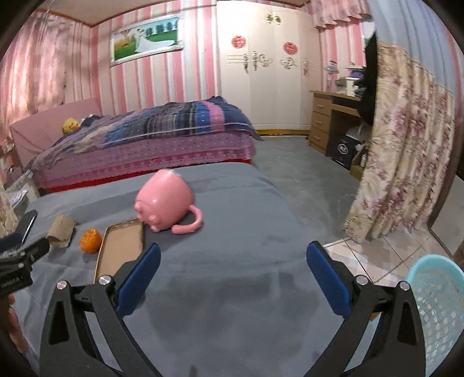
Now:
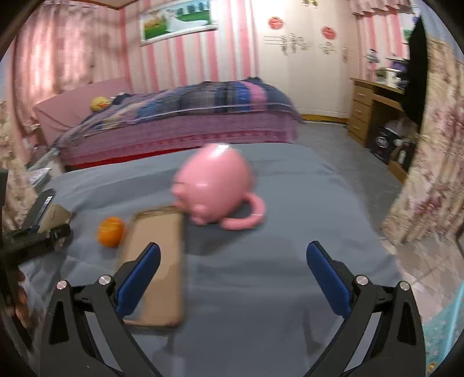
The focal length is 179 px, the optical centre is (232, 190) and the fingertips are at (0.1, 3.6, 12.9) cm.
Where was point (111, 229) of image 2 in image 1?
[92, 238]
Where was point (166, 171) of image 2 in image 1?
[130, 192]
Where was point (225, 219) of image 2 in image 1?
[174, 226]
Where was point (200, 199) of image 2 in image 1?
[153, 212]
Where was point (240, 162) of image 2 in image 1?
[182, 183]
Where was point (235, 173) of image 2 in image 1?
[179, 192]
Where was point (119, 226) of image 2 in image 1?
[97, 235]
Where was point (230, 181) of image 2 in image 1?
[175, 198]
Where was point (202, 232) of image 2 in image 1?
[157, 236]
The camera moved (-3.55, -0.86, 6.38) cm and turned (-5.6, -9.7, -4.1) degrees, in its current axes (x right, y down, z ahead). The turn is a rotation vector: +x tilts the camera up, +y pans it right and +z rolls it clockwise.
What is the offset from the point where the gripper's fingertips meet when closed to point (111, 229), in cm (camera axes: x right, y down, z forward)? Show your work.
Match in image 1: (92, 238)
Lens distortion: too large to triangulate
Depth: about 16.5 cm
Right of the camera: about -13.6 cm
Down from the camera: about 4.4 cm
Offset = (right, down, depth) - fingertips = (-13.6, 4.4, 16.5) - (0.1, 3.6, 12.9) = (-13.7, 0.8, 3.6) cm
Between the fingers? no
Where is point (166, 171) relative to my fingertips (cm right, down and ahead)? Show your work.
Match in image 1: (130, 192)
Lens distortion: too large to triangulate
Depth: about 25.7 cm
Right of the camera: about -9.9 cm
Down from the camera: about -2.9 cm
Offset = (right, down, depth) - fingertips = (-9.9, -2.9, 25.7) - (0.1, 3.6, 12.9) = (-10.0, -6.5, 12.8) cm
Between the fingers? no
